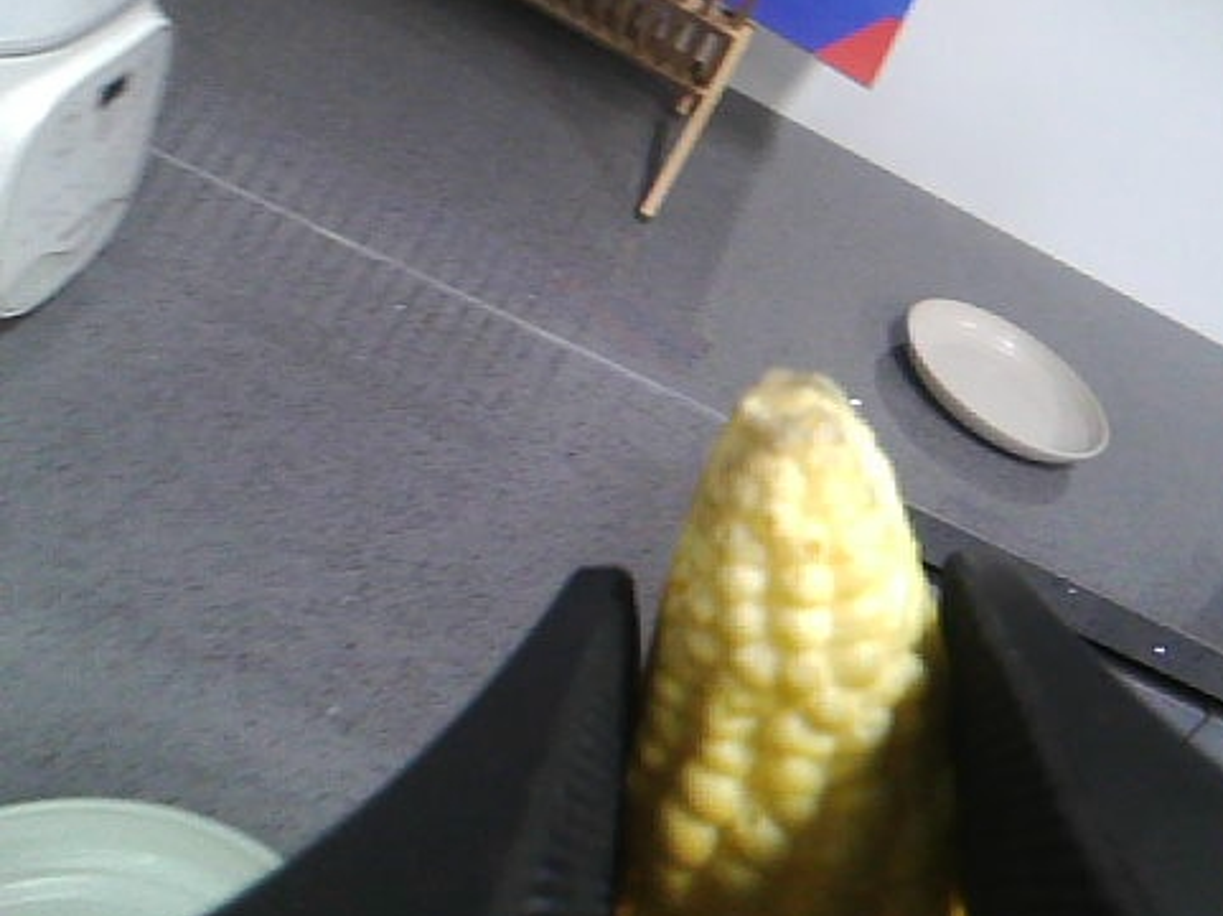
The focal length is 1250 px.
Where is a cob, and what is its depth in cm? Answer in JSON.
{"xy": [789, 782], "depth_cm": 10.2}
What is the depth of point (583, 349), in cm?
85.6
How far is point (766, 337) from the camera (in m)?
0.99
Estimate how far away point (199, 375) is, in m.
0.67
